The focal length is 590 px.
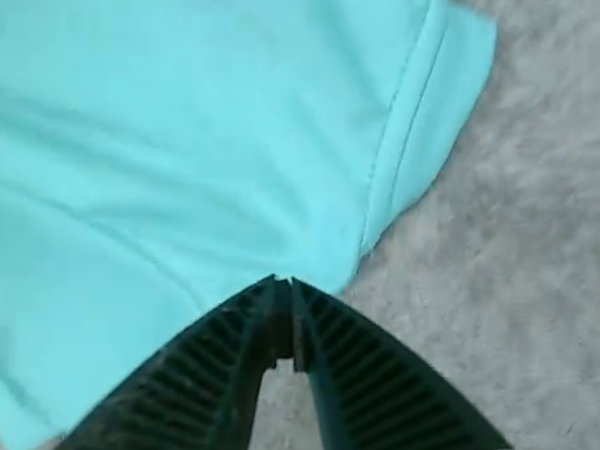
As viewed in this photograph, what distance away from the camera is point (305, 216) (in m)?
0.201

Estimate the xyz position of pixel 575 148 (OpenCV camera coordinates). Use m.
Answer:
(0.091, -0.025, 0.191)

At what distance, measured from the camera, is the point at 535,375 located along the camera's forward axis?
22.5 centimetres

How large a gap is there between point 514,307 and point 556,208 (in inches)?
1.58

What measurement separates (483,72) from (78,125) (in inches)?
5.04

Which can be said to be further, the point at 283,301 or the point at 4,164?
the point at 4,164

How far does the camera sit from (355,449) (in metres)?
0.086

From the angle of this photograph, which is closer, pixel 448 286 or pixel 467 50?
pixel 467 50

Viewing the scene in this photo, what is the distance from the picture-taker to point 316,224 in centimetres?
20.2

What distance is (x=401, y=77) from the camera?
183 mm

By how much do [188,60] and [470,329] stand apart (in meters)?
0.137

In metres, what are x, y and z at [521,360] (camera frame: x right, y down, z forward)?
(0.084, 0.052, 0.223)

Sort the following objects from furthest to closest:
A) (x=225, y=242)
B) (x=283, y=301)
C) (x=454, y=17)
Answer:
(x=225, y=242), (x=454, y=17), (x=283, y=301)

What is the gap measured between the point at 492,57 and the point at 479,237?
6.1cm

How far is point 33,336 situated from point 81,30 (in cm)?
11.1

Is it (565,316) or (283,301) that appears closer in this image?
(283,301)

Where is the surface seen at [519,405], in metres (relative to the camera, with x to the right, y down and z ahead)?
(0.087, 0.071, 0.231)

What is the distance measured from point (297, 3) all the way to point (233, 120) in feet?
0.134

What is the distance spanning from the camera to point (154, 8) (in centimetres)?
17.7

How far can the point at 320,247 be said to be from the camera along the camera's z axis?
20.4 cm

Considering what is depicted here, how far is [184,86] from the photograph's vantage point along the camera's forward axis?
0.185 meters

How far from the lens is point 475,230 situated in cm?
20.3

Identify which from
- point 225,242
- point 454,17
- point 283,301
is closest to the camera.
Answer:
point 283,301
